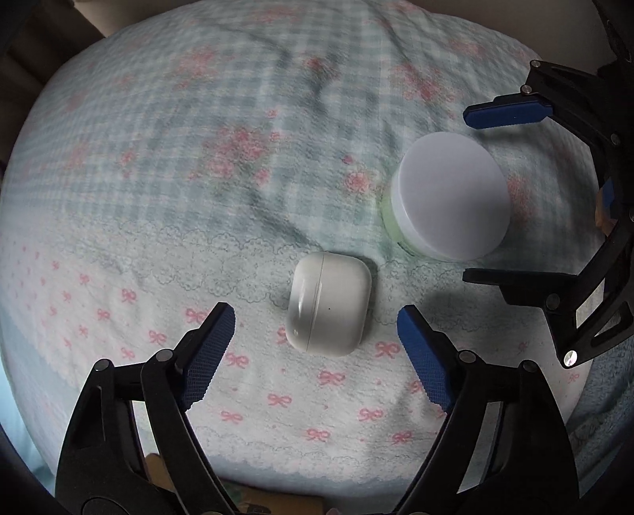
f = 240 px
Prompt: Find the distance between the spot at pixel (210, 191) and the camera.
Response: 14.3 cm.

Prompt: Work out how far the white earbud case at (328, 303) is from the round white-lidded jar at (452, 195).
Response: 8.3 cm.

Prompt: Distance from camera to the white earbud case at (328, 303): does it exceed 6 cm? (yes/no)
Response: Yes.

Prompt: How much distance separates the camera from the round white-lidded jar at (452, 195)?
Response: 10.3 cm.

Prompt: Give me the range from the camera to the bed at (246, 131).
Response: 14.7 cm.

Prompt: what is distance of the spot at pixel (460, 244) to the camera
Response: 10.0 cm.

